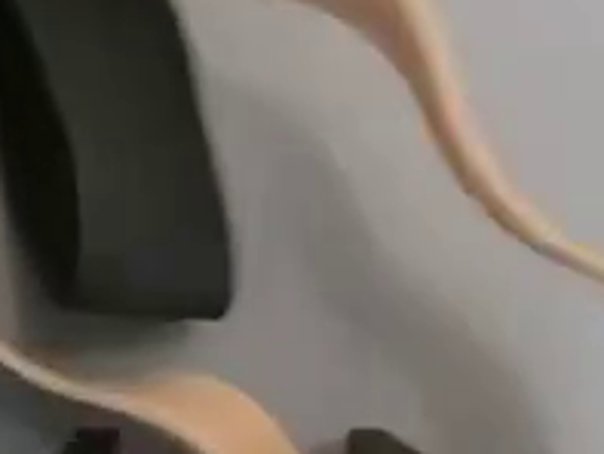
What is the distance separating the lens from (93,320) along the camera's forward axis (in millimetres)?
107

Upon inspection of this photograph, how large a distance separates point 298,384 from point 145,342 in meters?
0.018

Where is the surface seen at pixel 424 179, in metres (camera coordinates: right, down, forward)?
(0.014, -0.005, 0.125)

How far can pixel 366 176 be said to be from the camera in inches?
4.83

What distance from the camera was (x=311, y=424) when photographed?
0.111m

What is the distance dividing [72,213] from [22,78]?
17mm

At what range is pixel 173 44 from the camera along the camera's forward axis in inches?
4.14

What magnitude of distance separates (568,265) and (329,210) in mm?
27

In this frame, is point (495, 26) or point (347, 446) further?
point (495, 26)

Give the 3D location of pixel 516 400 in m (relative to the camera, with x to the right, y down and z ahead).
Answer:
(0.024, 0.020, 0.118)

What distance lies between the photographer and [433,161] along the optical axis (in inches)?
4.95

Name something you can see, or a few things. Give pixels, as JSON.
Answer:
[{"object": "short wide black band", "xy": [96, 90]}]

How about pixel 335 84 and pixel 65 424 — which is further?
pixel 335 84

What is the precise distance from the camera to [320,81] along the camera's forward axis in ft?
0.412

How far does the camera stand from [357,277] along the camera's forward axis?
0.387 ft

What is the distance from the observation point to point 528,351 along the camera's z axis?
0.120 metres

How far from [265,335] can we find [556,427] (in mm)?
35
